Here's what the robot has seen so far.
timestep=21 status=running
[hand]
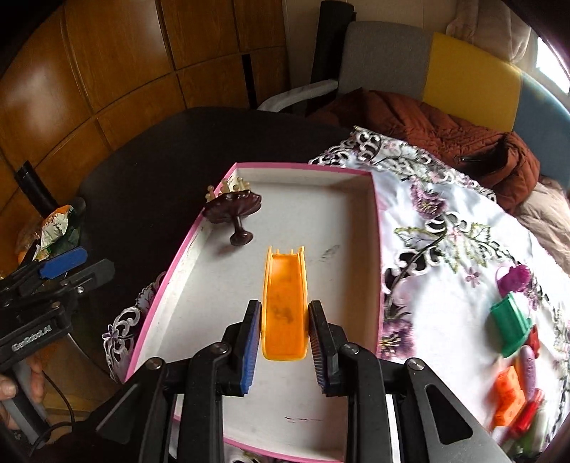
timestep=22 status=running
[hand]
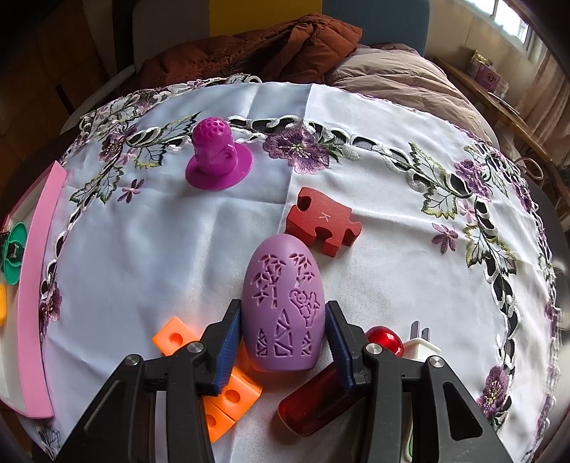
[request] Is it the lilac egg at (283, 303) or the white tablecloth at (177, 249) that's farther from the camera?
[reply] white tablecloth
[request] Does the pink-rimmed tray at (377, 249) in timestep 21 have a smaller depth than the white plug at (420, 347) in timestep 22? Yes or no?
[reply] no
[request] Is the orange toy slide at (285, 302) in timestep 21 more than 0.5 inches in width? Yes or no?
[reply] yes
